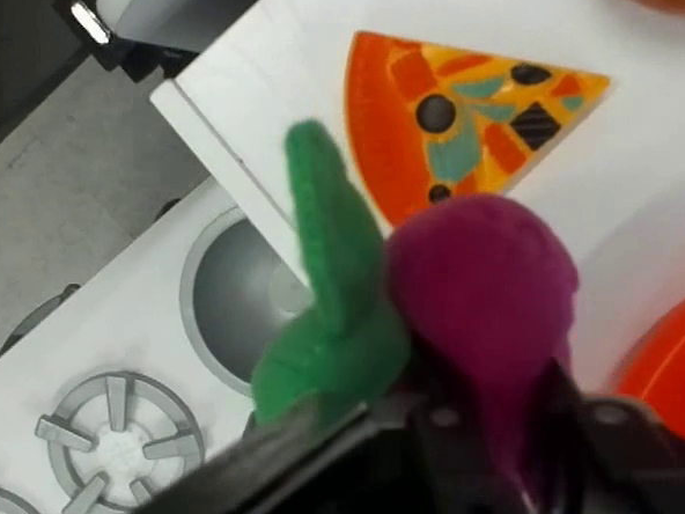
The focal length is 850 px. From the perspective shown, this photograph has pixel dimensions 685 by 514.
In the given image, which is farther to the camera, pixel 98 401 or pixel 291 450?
pixel 98 401

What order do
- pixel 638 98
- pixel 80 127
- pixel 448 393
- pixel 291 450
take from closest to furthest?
1. pixel 291 450
2. pixel 448 393
3. pixel 638 98
4. pixel 80 127

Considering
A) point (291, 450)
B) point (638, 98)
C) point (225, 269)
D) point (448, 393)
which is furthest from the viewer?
point (225, 269)

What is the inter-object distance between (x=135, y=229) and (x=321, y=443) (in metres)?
1.092

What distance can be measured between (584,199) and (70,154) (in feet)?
3.348

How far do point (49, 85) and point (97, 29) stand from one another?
2.93 inches

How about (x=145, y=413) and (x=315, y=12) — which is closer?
(x=315, y=12)

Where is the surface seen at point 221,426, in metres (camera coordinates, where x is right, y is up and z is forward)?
(-0.100, -0.141, 0.697)

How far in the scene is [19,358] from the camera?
2.330ft

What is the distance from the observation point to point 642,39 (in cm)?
24.0

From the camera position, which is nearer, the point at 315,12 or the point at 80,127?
the point at 315,12

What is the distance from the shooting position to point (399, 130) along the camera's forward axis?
0.238 meters

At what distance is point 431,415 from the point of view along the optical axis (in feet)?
0.426

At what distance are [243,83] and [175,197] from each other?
92.1 cm

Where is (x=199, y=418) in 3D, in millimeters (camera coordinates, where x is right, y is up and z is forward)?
(-119, -134, 698)

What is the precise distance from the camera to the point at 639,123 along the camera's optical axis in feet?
0.802

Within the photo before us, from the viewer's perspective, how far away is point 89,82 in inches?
44.88

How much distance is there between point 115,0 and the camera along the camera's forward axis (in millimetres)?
240

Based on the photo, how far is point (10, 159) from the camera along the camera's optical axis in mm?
1172

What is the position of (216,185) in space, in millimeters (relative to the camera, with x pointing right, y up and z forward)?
(-97, 54, 654)

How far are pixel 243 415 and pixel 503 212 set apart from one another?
565 mm

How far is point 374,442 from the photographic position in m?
0.120

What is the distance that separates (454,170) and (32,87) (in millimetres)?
226
